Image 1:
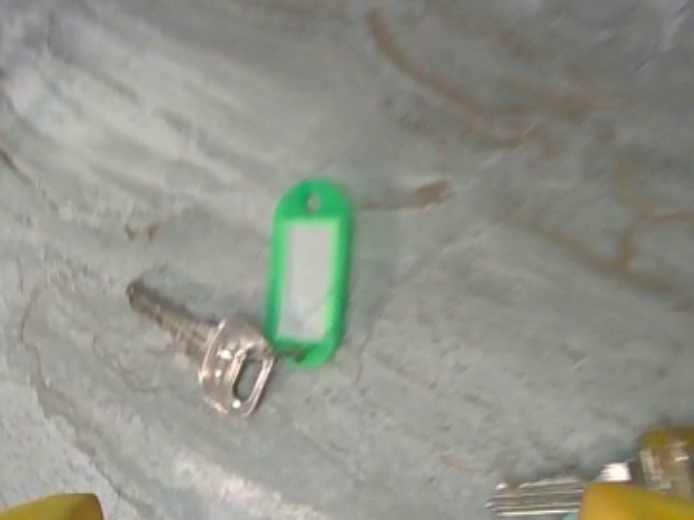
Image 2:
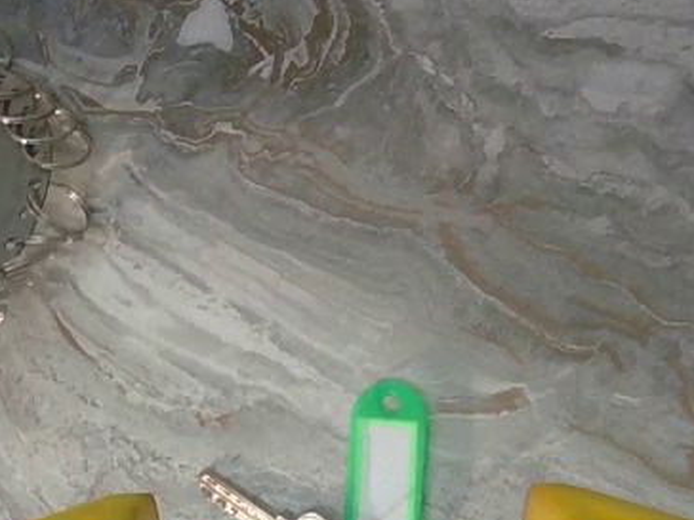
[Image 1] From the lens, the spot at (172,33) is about 216mm away.
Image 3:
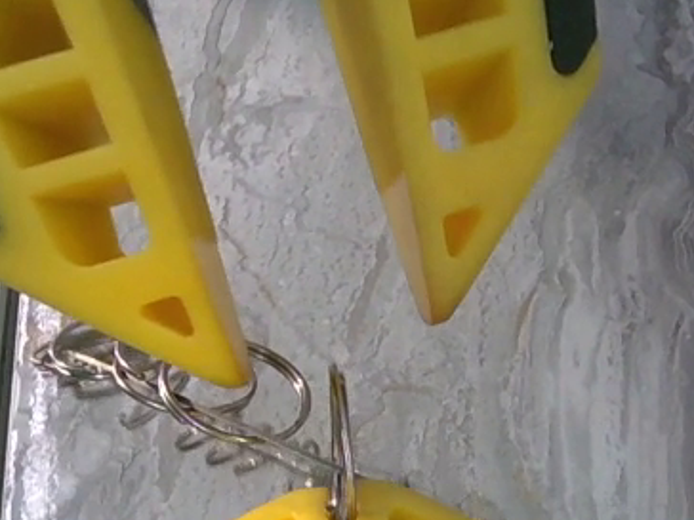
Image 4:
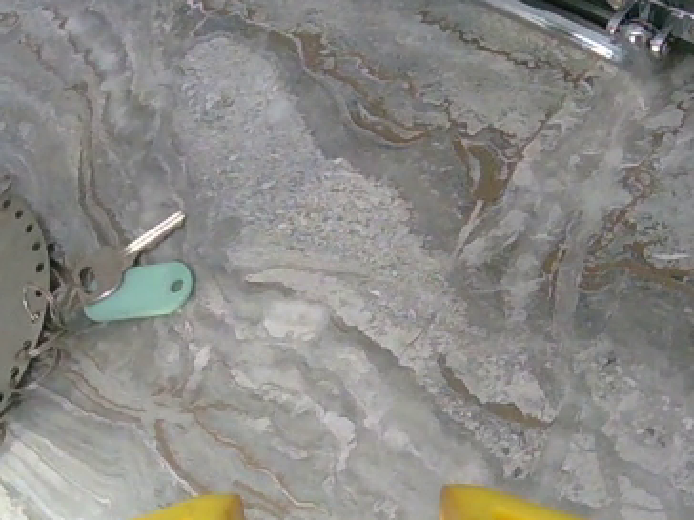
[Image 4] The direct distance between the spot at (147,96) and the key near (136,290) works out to 97mm.
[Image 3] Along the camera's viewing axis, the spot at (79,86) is 81mm out.
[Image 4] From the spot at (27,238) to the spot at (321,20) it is 160mm.
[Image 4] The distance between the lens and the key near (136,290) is 292mm.
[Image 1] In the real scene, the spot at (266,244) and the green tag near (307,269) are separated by 15mm, point to point.
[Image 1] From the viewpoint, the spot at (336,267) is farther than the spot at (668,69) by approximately 25mm.
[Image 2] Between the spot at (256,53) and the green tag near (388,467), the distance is 133mm.
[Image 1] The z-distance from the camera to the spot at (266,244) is 201mm.
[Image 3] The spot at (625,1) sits 334mm from the camera.
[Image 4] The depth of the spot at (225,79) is 324mm.
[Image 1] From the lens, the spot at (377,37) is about 192mm away.
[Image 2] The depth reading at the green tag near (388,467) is 204mm.
